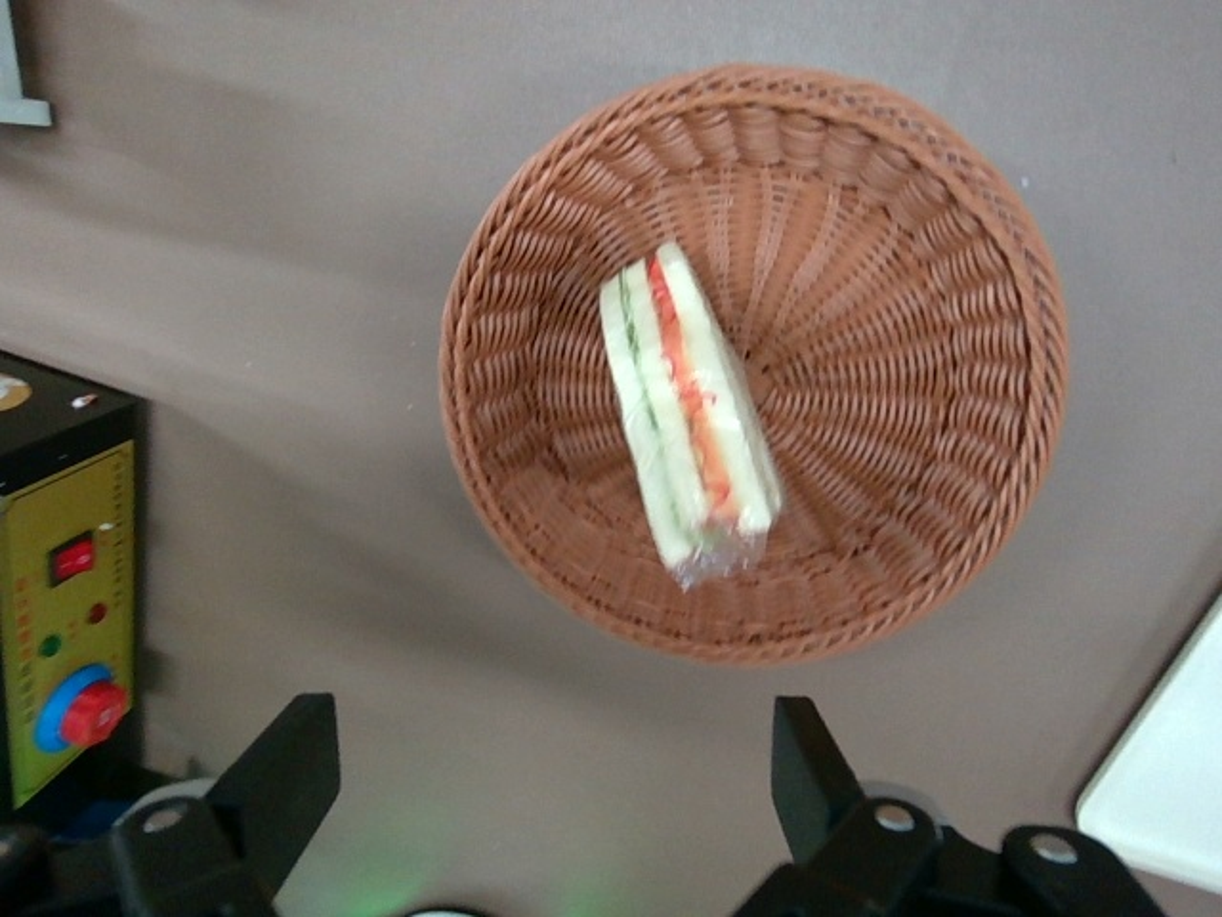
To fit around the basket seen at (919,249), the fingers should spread 0.287 m.
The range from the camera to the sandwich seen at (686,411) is 0.317 m.
